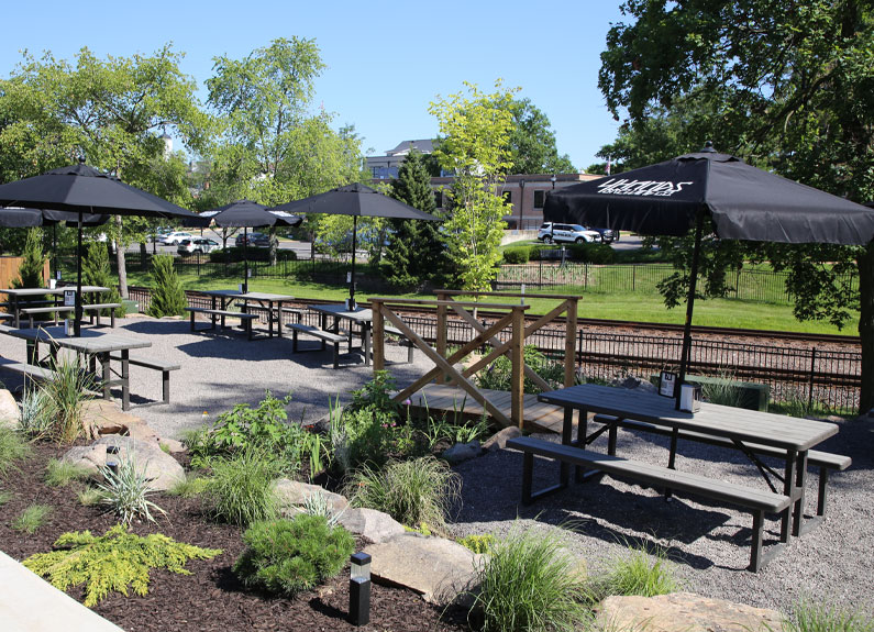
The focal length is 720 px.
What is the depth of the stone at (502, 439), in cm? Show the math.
Endpoints: (485, 451), (518, 427)
Real size ≈ 40.9 cm
Size in the image = √((518 - 485)² + (451 - 427)²) = 41 px
Distance from the camera = focal length · real size / size in the image = 720 · 40.9 / 41 = 718.2 cm
